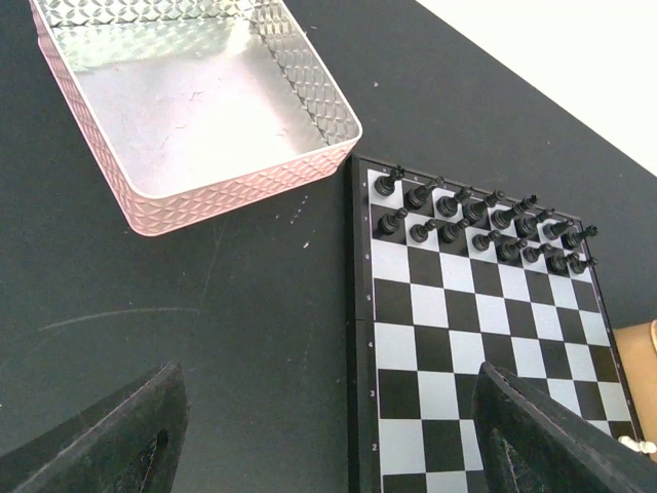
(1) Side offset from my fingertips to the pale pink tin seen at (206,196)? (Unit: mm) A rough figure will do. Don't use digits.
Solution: Left: seventy-eight millimetres.
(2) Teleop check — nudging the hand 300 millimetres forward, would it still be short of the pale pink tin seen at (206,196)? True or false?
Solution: False.
